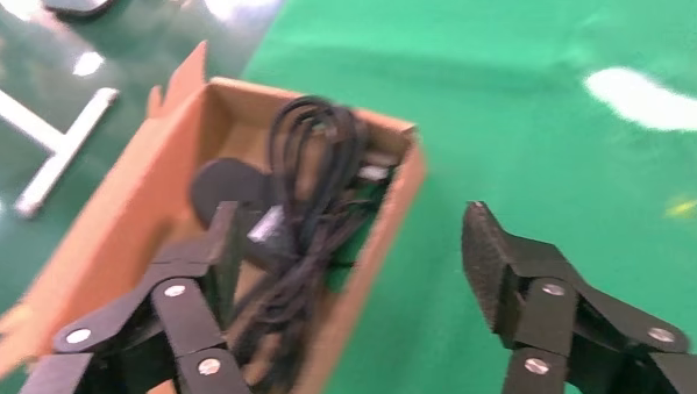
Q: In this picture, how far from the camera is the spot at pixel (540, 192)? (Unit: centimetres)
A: 32.7 centimetres
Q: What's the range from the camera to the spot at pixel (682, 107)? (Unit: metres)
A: 0.326 metres
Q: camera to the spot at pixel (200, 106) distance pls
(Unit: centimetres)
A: 37.7 centimetres
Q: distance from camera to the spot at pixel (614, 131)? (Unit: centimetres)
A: 33.1 centimetres
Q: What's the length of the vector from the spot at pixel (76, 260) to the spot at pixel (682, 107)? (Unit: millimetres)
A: 416 millimetres
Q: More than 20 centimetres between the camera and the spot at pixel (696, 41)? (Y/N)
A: Y
